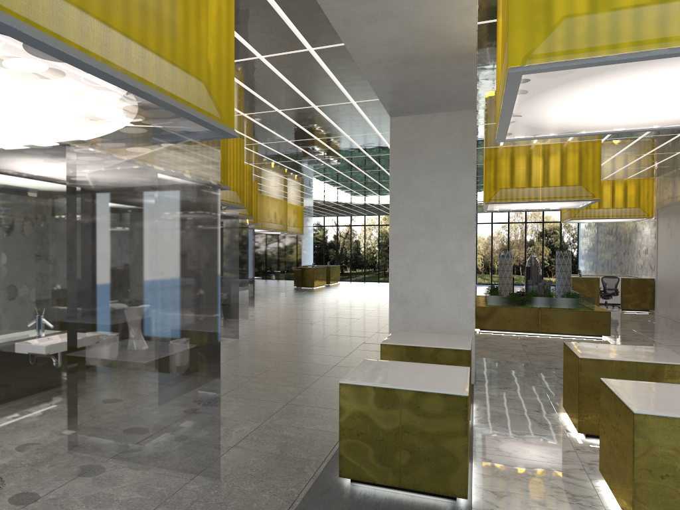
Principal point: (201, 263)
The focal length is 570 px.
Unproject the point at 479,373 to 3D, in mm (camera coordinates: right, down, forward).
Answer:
(5909, 2344, 12086)

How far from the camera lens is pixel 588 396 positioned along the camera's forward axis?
7.71 metres

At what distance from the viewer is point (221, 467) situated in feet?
22.1

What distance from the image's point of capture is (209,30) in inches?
227

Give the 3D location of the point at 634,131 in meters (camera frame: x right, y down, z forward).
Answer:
(5.55, -1.69, 7.27)

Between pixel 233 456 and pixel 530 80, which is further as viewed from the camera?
pixel 233 456

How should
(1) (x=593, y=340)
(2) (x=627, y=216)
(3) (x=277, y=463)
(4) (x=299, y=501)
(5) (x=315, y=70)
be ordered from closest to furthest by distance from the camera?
(4) (x=299, y=501) < (3) (x=277, y=463) < (5) (x=315, y=70) < (1) (x=593, y=340) < (2) (x=627, y=216)

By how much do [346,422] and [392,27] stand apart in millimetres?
4801

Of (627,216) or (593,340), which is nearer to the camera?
(593,340)

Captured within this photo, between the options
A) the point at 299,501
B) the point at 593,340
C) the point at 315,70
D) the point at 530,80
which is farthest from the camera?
the point at 593,340

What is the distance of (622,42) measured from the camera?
457 centimetres

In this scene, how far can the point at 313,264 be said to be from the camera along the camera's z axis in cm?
4291

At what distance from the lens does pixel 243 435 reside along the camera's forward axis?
313 inches

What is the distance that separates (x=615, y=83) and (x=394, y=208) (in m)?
6.43

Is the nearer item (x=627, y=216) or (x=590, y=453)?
(x=590, y=453)

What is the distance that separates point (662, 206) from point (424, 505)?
24606 millimetres

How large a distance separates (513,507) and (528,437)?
2611 mm

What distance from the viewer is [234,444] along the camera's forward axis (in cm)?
756

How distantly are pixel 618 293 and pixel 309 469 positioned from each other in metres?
27.2

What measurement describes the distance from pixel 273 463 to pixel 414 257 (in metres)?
6.35

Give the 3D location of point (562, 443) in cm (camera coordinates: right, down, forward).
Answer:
(484, 243, 763)

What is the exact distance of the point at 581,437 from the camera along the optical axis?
25.9 feet

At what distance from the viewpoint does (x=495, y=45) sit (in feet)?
29.8
